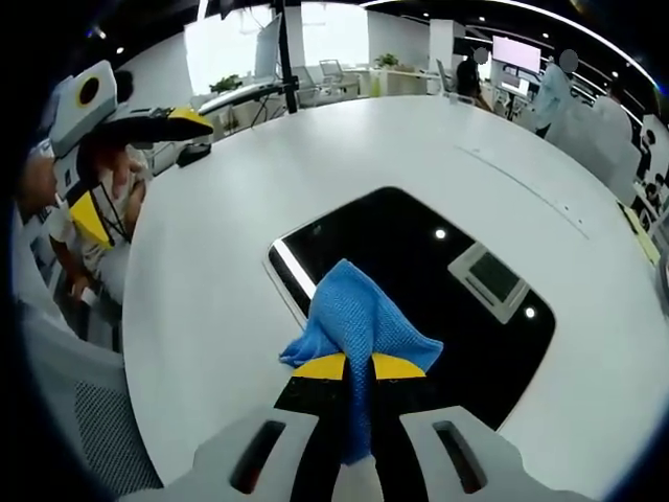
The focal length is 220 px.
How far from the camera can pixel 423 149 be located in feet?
1.071

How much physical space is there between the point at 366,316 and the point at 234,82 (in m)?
2.854

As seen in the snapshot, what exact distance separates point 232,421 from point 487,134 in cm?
68.2

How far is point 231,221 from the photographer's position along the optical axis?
23.2 centimetres

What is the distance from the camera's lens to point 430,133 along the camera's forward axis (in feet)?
1.262

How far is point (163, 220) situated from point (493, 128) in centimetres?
82.3

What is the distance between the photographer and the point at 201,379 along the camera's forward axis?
12.0 centimetres

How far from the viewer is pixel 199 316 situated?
6.10 inches

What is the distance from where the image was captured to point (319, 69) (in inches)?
111.18

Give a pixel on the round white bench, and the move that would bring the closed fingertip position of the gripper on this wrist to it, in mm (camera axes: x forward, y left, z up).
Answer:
[209, 261], offset (66, 151, 48)

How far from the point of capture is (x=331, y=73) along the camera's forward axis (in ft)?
9.591

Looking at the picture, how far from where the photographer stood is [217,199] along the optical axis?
0.267 meters

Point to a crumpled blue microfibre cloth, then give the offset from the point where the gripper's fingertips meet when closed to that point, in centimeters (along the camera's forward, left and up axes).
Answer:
(361,314), offset (-0.8, 0.3, 2.2)

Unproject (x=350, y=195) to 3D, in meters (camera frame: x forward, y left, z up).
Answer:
(0.245, -0.004, 0.068)

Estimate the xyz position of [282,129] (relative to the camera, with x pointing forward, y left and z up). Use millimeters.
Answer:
(447, 153, 299)

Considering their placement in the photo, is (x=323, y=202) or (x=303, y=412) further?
(x=323, y=202)

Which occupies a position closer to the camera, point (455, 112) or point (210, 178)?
point (210, 178)

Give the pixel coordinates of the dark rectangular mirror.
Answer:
(418,261)

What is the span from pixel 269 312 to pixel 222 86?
2.833 m

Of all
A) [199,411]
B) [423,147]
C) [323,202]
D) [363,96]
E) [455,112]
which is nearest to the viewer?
[199,411]
